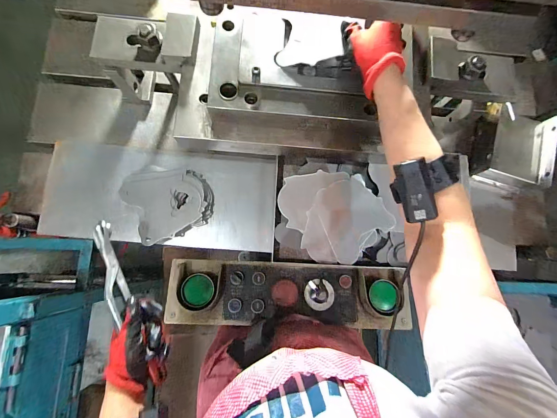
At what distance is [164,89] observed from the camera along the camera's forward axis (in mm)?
665

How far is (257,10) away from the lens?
0.455 m

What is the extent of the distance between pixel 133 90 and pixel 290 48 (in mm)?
344

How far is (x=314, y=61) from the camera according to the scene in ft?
1.412

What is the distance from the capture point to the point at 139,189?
562 mm

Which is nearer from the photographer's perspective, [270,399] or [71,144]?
[270,399]

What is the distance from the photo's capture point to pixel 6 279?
1237 mm

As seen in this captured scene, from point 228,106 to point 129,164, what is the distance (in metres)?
0.310

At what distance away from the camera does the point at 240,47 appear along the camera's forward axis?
44.1 centimetres

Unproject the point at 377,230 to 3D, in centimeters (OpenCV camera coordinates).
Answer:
(19.2, 4.2, 55.1)

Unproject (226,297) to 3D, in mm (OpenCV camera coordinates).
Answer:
(-119, 202, 650)

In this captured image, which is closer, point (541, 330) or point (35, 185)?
point (35, 185)

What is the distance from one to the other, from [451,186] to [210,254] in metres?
1.227

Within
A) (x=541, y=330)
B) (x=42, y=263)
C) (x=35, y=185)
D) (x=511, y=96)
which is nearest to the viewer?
(x=511, y=96)

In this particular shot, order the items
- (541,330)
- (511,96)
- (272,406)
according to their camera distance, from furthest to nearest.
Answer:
(541,330) > (511,96) > (272,406)

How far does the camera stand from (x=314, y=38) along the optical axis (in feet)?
1.460

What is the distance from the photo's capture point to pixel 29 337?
567mm

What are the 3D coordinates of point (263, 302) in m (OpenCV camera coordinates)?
(-0.034, 0.210, 0.641)

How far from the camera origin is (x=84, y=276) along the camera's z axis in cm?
73.7

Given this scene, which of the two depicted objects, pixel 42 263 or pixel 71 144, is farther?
pixel 42 263

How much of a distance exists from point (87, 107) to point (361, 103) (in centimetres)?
57.8

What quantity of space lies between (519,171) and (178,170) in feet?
2.538

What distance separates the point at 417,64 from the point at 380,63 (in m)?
0.223
